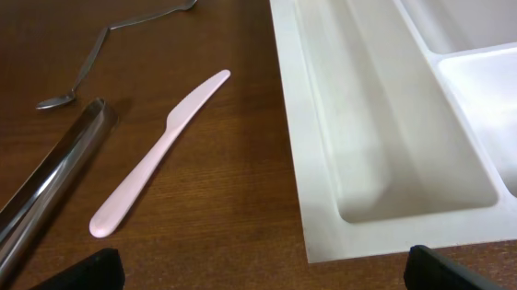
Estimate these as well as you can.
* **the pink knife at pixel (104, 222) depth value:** 215mm
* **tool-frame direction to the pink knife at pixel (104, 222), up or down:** Down
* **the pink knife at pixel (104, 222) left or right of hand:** Left
